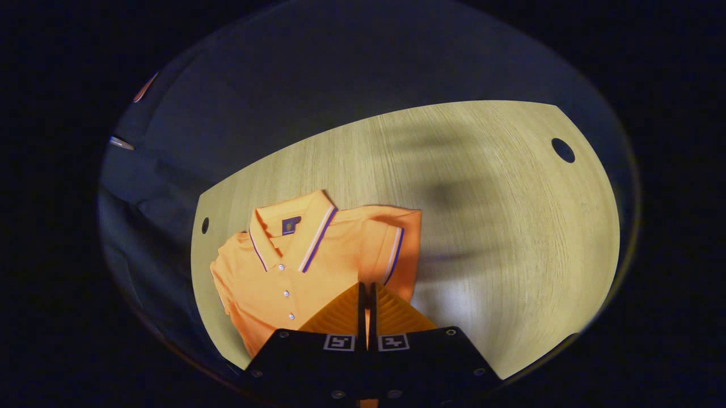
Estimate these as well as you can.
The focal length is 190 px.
**Question:** If I drew a straight line from the point at (261, 92) to the point at (478, 173), how long would it be, in meters?
**Answer:** 0.315

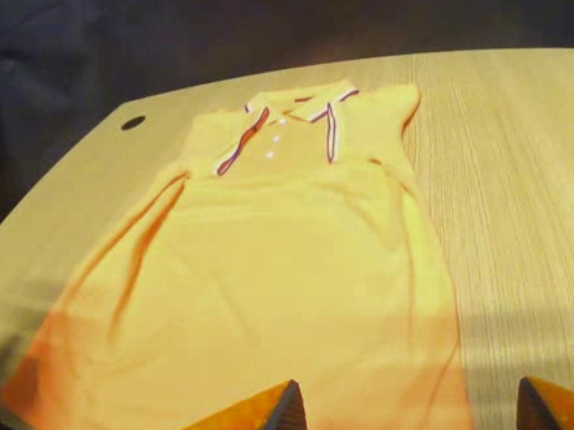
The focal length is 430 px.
**Question:** If I drew a straight line from the point at (136, 321) to the point at (268, 321), how long would it be, in meters?
**Answer:** 0.120

